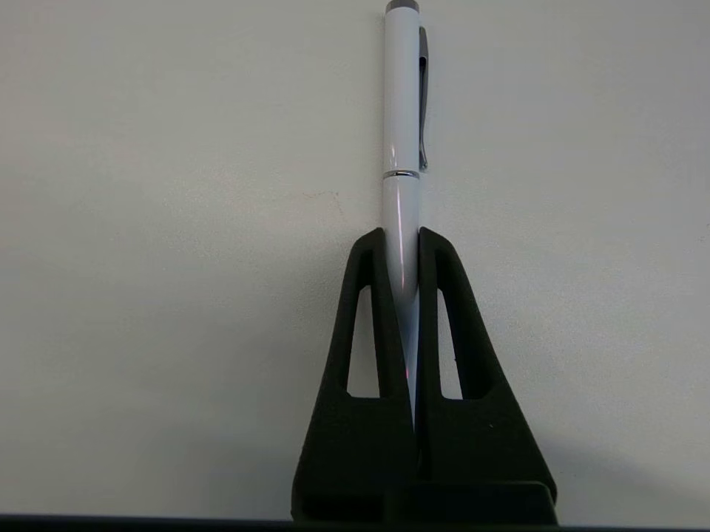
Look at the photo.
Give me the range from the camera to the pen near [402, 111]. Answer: 0.127 meters
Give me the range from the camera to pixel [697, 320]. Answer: 0.127 meters
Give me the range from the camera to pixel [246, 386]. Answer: 0.120 meters
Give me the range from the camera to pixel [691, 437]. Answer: 0.123 meters
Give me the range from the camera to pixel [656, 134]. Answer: 0.133 meters
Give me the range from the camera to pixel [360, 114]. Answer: 0.129 meters
